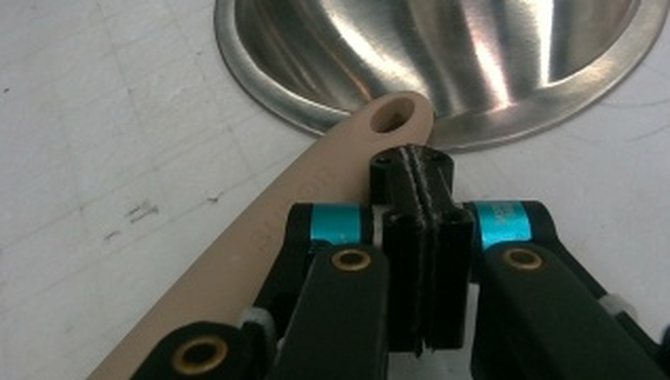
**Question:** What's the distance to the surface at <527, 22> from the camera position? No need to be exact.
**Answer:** 123 millimetres.

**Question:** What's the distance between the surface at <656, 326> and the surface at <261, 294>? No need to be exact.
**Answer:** 79 millimetres.

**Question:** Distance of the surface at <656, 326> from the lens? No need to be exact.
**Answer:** 89 millimetres.

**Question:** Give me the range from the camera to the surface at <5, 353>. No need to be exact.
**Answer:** 116 millimetres.

